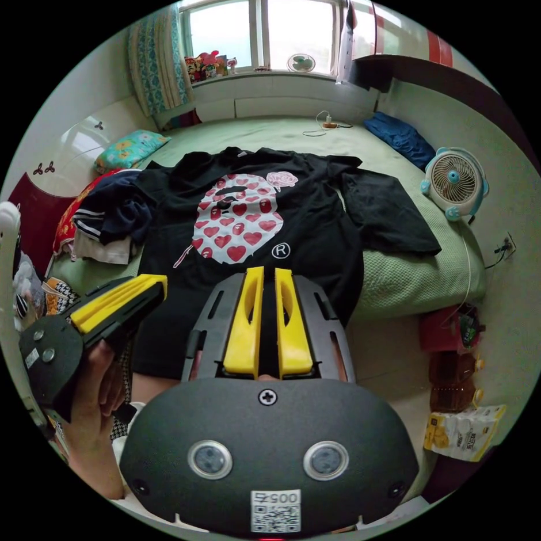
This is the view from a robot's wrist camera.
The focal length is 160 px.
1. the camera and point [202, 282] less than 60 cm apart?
yes
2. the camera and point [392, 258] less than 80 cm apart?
yes
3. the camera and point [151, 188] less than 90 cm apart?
yes
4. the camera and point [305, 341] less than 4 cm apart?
no
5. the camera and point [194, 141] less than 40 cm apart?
no
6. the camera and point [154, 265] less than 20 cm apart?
no
